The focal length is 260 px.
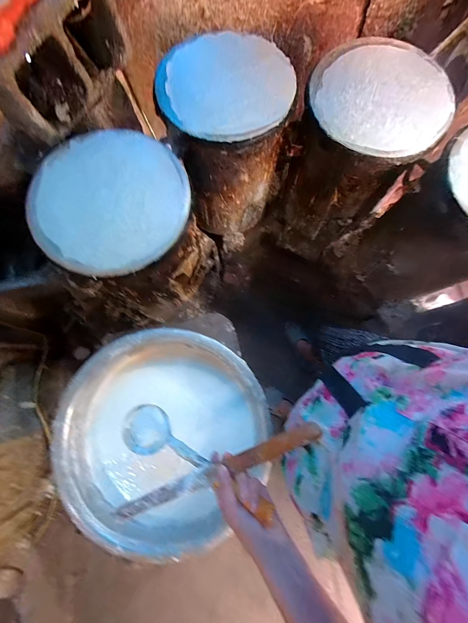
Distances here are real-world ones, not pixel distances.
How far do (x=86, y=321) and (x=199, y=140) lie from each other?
2.734 feet

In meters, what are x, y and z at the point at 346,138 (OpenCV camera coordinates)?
(0.300, -0.459, 0.699)

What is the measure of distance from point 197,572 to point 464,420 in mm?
1535

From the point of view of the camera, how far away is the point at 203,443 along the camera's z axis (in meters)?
0.706

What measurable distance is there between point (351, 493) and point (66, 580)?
1689mm

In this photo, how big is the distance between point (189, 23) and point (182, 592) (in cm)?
231.6

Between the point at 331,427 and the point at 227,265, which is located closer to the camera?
the point at 331,427

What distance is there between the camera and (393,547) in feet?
0.663

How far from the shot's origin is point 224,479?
15.76 inches

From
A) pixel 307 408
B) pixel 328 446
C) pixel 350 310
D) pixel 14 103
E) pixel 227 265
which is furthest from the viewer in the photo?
pixel 227 265

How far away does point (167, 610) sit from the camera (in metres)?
1.238

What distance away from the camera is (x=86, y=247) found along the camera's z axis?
0.593 metres

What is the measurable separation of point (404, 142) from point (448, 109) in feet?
0.578

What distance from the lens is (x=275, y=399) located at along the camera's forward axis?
126.9 cm

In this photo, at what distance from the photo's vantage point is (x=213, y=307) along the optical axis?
1.413 m

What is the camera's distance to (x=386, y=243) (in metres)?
0.970

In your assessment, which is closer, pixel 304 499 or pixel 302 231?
pixel 304 499

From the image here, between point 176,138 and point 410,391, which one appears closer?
point 410,391

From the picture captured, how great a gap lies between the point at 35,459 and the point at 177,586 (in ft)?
2.970

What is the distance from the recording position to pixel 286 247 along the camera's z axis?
1.318 meters

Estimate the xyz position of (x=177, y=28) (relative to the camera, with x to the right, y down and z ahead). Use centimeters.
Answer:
(-19.7, -98.7, 91.5)

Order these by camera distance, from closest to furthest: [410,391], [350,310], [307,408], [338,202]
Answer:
1. [410,391]
2. [307,408]
3. [338,202]
4. [350,310]

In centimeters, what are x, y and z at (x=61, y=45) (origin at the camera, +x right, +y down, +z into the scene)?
(-43.3, -66.7, 66.0)
